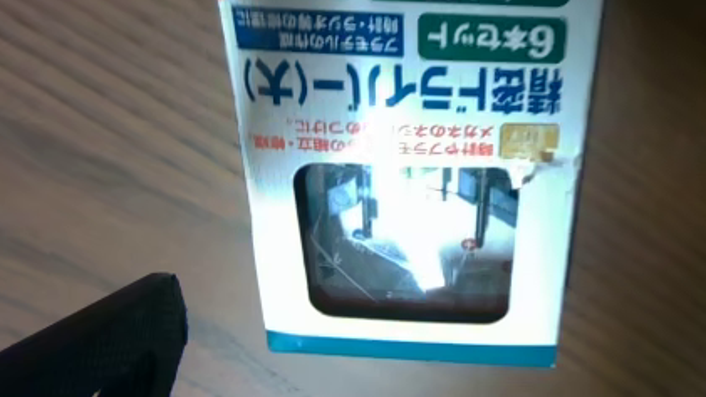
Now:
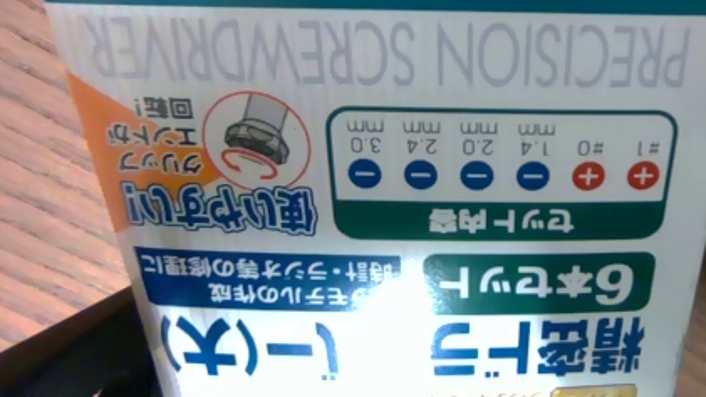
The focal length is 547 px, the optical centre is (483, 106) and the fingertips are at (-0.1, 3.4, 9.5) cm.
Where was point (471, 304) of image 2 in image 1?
[447, 52]
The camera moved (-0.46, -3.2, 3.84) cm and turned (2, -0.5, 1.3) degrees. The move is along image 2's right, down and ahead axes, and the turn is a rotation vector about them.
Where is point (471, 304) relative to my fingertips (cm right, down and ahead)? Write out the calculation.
In image 1: (447, 52)
Lens distortion: small
Corrected for the turn = (447, 52) rotated by (-2, 0.5, -1.3) degrees = (451, 72)
Disparity in y = 72 - 304 = -232 px
Pixels from centre = 72 - 106 = -34 px
Depth = (focal length × move down - pixels from centre × move ahead) / disparity = (547 × (-3.2) - (-34) × 3.84) / (-232) = (-1750.4 - (-130.56)) / (-232) = -1619.84 / (-232) = 7.0 cm
Right of the camera = (x - centre x) × depth / focal length = (471 - 483) × 7.0 / 547 = -0.2 cm
Down from the camera = (y - centre y) × depth / focal length = (304 - 106) × 7.0 / 547 = 2.5 cm
Offset = (right, down, depth) - fingertips = (-0.2, 2.5, 7.0) - (-0.1, 3.4, 9.5) = (-0.1, -0.9, -2.5) cm
If I closed now, would that point be between the fingertips? no
